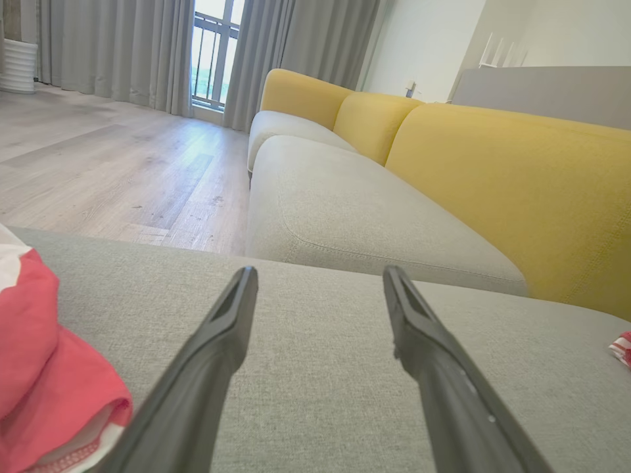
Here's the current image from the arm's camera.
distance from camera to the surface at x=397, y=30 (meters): 2.60
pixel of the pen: pen not found
